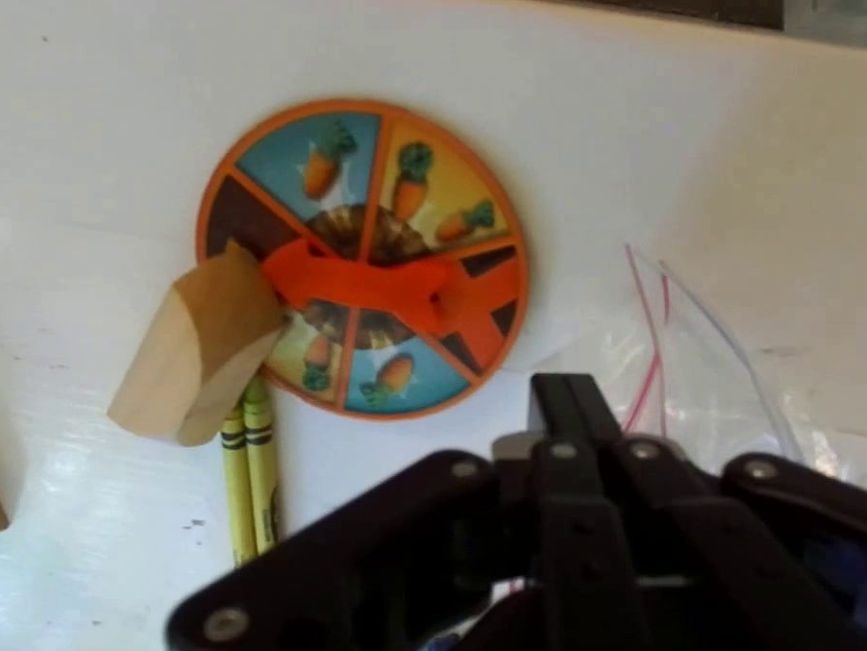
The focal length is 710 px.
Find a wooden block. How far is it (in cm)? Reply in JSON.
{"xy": [196, 349], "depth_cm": 18.9}
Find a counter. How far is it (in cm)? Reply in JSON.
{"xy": [51, 123], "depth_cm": 19.5}
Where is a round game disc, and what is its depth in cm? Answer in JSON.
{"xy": [349, 225], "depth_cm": 19.4}
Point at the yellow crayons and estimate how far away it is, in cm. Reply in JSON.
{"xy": [241, 480], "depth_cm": 23.6}
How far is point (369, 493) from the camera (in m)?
0.111
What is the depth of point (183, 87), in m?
0.186
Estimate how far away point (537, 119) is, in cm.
17.7
